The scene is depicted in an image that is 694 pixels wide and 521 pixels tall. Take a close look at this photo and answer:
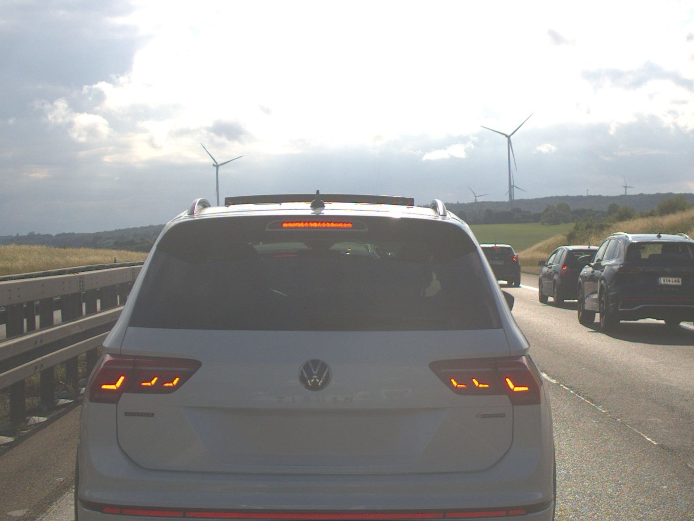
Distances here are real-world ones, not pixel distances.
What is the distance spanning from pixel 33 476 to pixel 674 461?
429 centimetres

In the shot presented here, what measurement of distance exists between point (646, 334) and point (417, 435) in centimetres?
1978

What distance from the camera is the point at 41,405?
49.7ft

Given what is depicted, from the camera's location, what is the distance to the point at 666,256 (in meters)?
23.9

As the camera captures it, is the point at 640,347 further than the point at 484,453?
Yes

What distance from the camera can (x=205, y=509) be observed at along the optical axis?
5.27m

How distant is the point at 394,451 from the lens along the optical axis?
507 cm

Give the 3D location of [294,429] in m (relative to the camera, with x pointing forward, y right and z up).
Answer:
(5.09, -0.18, -0.57)

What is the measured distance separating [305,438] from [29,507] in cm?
380

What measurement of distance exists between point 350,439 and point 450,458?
1.22ft

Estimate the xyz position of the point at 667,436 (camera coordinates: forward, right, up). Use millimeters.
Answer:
(11498, 2475, -1345)

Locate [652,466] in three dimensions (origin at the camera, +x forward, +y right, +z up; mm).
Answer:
(9887, 2028, -1357)

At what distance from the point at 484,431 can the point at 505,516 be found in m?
0.29

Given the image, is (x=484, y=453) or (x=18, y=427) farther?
(x=18, y=427)

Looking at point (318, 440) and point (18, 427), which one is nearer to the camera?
point (318, 440)

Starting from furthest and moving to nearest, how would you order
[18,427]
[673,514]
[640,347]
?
[640,347], [18,427], [673,514]

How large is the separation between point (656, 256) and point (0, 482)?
1610 centimetres

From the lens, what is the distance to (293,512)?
5.32 m

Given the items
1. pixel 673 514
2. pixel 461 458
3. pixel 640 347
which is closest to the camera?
pixel 461 458

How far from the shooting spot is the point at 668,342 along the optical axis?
873 inches

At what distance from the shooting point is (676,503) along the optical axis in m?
8.47

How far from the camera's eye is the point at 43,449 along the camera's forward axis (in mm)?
11053

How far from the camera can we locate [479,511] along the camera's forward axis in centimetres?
533
